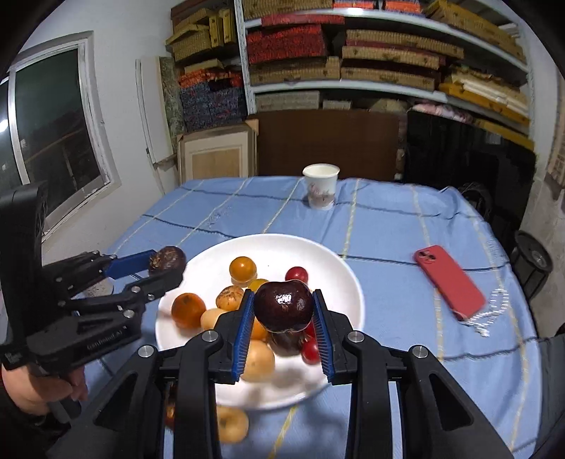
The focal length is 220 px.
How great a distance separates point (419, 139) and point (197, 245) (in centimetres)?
112.3

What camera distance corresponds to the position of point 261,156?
1.28 meters

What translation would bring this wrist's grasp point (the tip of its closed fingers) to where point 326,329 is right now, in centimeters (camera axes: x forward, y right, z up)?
(-4.3, 1.7, -0.1)

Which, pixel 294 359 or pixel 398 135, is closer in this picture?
pixel 294 359

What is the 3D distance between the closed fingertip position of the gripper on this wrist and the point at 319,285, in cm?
16.9

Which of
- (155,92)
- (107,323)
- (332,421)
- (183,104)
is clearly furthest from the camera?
(183,104)

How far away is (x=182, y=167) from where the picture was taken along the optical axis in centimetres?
141.7

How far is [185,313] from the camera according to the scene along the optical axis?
230 millimetres

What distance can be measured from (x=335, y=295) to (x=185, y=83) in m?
1.76

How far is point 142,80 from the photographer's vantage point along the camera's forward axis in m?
0.91

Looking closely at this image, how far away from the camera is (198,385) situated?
0.05 m

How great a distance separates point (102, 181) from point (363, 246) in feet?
4.88

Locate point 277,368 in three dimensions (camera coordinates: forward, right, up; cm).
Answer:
(20.5, -0.7, -13.7)

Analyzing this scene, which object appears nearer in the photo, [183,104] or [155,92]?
[155,92]

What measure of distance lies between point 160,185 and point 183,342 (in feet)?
4.92

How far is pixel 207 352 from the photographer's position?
70mm

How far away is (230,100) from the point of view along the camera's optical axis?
47.83 inches

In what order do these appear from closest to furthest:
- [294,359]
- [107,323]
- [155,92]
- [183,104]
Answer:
[107,323] < [294,359] < [155,92] < [183,104]

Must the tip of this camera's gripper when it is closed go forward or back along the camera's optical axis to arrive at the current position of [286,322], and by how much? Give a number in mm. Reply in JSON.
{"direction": "back", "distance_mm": 28}

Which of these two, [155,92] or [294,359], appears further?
[155,92]

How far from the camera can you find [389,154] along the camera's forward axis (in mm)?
1044

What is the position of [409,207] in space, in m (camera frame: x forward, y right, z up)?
(0.439, 0.291, 0.076)

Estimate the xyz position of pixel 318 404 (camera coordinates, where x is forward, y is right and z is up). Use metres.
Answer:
(0.174, 0.035, -0.167)

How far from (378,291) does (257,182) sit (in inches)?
17.56

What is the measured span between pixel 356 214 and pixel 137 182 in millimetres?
1407

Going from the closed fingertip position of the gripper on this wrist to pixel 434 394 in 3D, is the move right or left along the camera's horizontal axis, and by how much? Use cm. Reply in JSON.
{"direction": "right", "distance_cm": 5.0}

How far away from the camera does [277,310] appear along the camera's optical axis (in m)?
0.10
